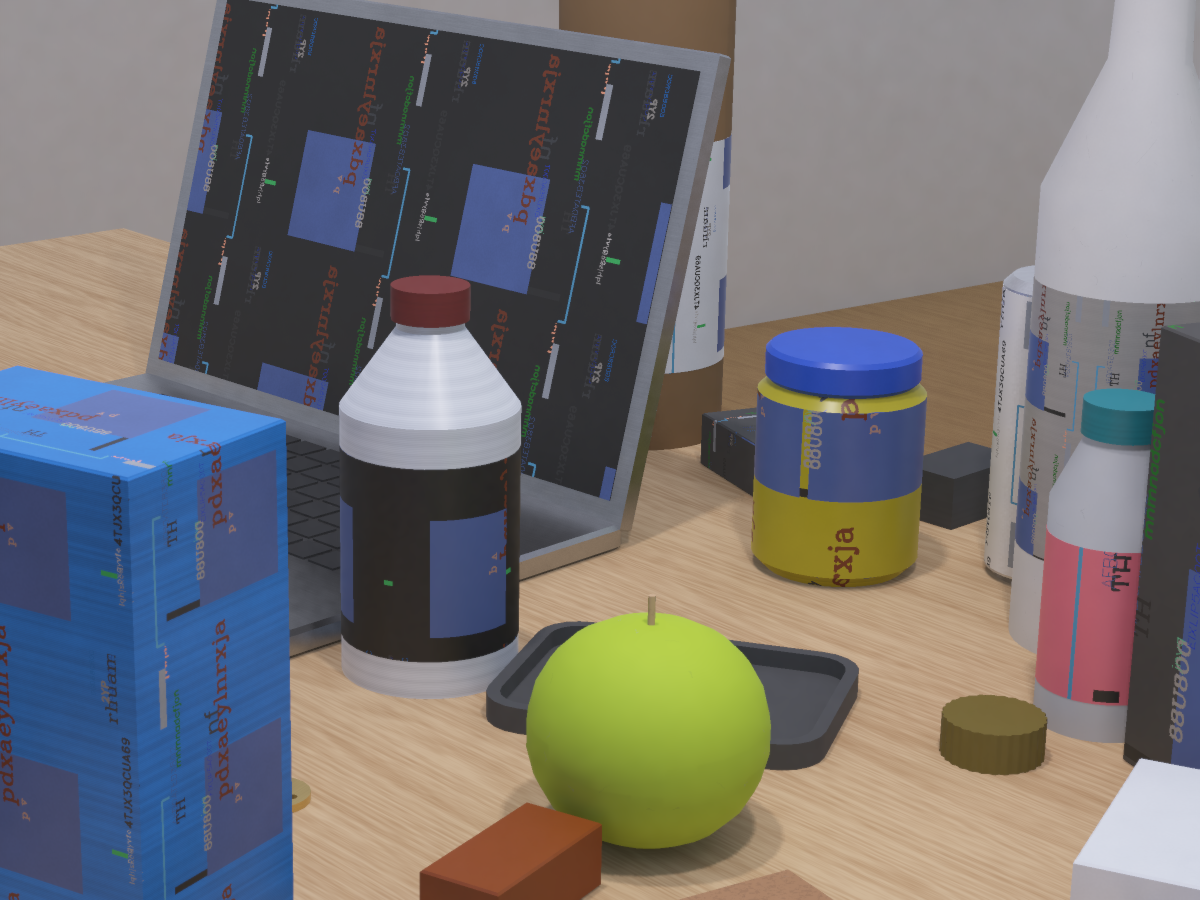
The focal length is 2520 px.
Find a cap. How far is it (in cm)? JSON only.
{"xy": [993, 734], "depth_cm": 90.2}
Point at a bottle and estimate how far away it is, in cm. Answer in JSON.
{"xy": [429, 505], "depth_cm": 93.8}
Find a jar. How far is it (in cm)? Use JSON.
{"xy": [839, 456], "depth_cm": 106.6}
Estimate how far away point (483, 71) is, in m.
1.199
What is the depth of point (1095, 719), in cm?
93.3
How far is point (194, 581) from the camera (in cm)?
67.4
